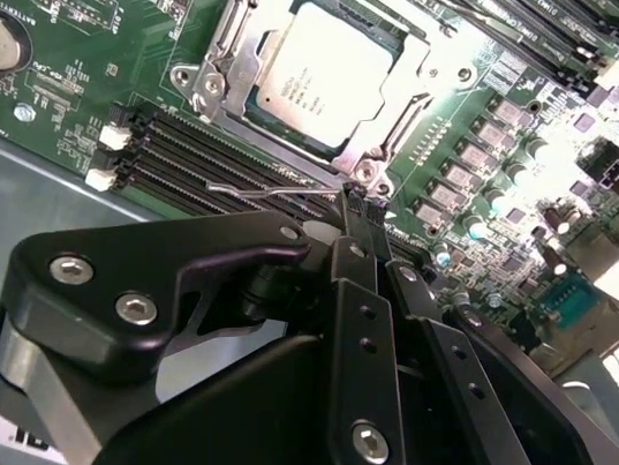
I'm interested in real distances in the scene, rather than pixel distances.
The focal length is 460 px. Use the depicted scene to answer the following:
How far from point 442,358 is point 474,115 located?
124 millimetres

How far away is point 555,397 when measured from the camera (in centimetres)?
9.7

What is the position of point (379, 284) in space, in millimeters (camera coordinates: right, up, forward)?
(19, -14, 124)

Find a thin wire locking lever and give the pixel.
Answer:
(285,190)

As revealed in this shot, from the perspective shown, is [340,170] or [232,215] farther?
[340,170]

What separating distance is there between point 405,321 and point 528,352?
139 mm

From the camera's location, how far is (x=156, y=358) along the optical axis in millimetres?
71

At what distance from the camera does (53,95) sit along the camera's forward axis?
0.613 ft

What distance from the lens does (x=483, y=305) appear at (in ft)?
0.749

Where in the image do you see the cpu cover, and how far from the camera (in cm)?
(232,39), 16.7 cm

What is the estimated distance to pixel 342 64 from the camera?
0.168 meters

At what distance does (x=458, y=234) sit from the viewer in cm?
20.9

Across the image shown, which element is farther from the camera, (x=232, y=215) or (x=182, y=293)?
(x=232, y=215)

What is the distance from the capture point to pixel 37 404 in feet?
0.238

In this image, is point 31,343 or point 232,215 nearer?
point 31,343

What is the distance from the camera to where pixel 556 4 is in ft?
0.521

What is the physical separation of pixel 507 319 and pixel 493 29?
0.141 m

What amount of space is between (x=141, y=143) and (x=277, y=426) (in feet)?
0.482

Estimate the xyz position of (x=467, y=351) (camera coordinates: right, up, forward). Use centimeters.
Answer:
(3.4, -2.5, 9.6)
